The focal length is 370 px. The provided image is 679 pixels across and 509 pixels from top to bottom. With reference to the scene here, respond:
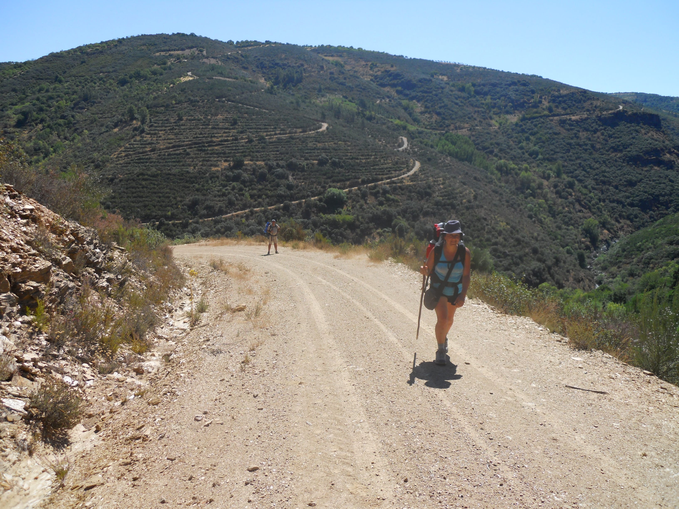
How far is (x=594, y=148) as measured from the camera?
77.2 metres

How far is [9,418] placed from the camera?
308cm

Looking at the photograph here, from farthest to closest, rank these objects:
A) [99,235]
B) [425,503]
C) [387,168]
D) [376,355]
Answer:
[387,168] → [99,235] → [376,355] → [425,503]

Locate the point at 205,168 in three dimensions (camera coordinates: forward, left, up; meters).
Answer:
(43.28, 15.49, 10.02)

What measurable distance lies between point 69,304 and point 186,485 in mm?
3786

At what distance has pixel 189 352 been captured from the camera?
5.92 meters

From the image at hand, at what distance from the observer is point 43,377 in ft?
12.8

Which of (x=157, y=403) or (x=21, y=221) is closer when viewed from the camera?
(x=157, y=403)

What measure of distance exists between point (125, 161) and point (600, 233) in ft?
205

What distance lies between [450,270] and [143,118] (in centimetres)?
5988

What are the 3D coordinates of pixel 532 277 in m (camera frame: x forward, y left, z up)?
(29.88, -15.45, -1.87)

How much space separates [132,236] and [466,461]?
11.0 metres

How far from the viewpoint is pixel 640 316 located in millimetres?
5770

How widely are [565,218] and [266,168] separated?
4307 centimetres

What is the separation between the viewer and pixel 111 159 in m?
44.3

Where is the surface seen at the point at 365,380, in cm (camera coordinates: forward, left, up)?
(456, -32, -154)

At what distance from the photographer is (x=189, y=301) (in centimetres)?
917

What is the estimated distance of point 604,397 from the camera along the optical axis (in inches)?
158

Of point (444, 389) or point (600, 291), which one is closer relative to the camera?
point (444, 389)

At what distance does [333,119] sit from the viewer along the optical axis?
72.6 m

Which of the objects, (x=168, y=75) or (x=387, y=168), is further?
(x=168, y=75)

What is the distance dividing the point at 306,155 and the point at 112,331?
4657cm

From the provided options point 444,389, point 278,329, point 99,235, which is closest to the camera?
point 444,389
